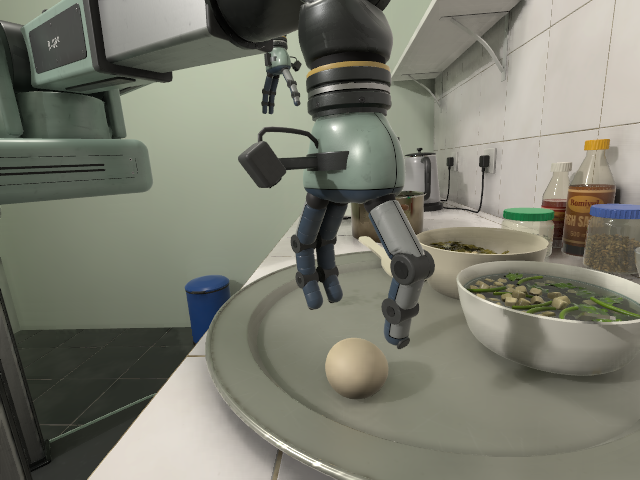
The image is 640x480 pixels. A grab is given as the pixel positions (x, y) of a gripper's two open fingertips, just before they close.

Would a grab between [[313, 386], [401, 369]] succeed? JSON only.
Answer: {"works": true}

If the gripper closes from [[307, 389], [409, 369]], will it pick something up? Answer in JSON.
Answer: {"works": true}

